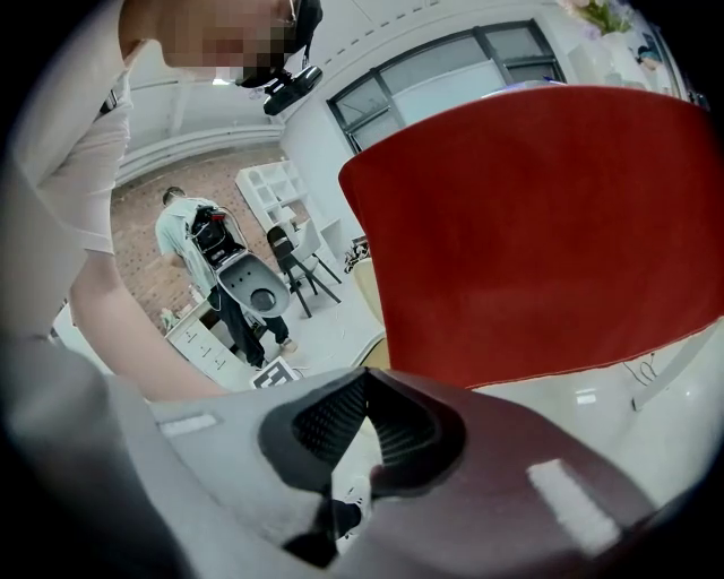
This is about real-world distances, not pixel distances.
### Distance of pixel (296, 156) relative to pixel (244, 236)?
5.8 ft

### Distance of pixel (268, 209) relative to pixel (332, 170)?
4.1 ft

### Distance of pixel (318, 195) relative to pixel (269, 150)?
4.1 ft

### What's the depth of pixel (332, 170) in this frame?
8.4 ft

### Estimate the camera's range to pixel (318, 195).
9.5 ft

